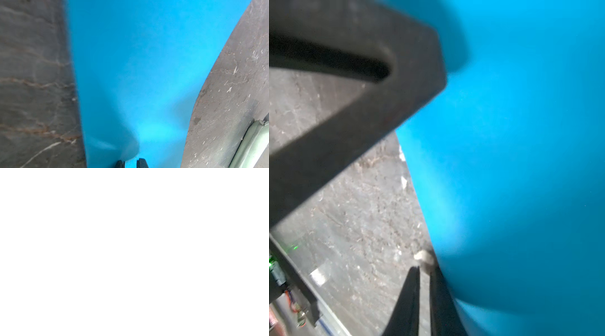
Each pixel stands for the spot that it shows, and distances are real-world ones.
Please estimate how far the spot at pixel [62, 120] lies from the spot at pixel [238, 126].
Answer:
It's about 33.7 cm.
the spot at pixel [169, 130] further from lens than the spot at pixel [217, 125]
Answer:
No.
Note to self: check how much farther the spot at pixel [243, 34] is from the camera than the spot at pixel [62, 120].
Answer:
Around 8.1 cm deeper.
Camera distance of the spot at pixel [262, 158]?
Answer:
Its depth is about 53.6 cm.
Does the gap between the lens and the spot at pixel [238, 126] exceed 20 cm?
Answer:
Yes.
Depth of the spot at pixel [245, 83] from the viewer?
Answer:
Around 20.5 cm.
Measure the straight-line distance from the spot at pixel [262, 158] to the spot at pixel [243, 34].
Answer:
Roughly 62.5 cm.
Quick check: how far is the spot at pixel [169, 130] from the spot at pixel [217, 125]?
Answer:
11.9 cm
